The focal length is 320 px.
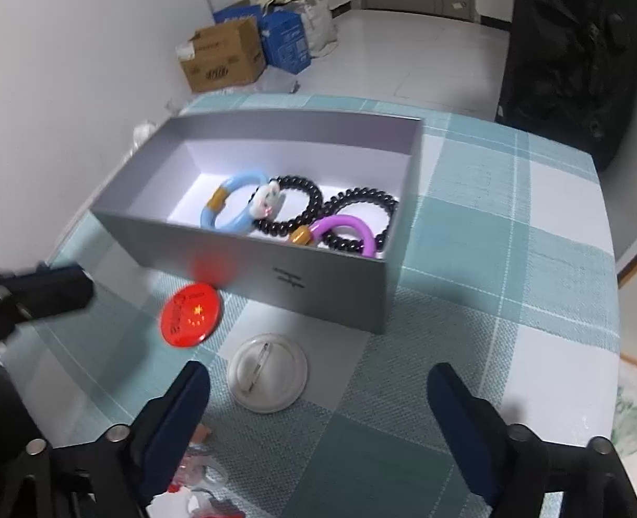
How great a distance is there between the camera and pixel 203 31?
3.134 ft

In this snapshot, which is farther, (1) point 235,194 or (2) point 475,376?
(1) point 235,194

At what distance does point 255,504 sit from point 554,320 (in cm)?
17.9

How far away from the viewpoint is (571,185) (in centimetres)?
18.8

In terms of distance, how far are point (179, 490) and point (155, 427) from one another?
90 millimetres

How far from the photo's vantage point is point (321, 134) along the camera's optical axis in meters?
0.185

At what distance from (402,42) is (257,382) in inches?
70.75

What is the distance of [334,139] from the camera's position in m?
0.185

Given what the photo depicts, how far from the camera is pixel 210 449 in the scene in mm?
133

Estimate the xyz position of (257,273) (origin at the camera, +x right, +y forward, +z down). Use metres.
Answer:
(-0.028, 0.145, 0.007)

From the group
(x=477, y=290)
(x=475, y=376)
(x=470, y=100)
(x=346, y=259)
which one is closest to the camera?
(x=346, y=259)

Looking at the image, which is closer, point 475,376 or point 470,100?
point 475,376

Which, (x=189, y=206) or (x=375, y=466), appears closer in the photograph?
(x=375, y=466)

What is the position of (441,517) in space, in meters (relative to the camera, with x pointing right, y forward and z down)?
(0.054, 0.098, 0.111)

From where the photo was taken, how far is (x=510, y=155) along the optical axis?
21.5cm

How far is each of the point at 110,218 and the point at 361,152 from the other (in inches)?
6.07

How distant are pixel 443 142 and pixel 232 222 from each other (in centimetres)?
17.4

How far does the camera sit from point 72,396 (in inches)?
6.17

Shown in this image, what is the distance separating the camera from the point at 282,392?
14.5 cm

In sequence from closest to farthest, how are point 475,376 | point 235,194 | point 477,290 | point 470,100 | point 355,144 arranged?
point 475,376 → point 477,290 → point 355,144 → point 235,194 → point 470,100

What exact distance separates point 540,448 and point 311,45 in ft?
5.302

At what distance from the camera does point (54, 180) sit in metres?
0.744

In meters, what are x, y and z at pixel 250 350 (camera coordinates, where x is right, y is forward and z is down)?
(-0.036, 0.160, 0.047)
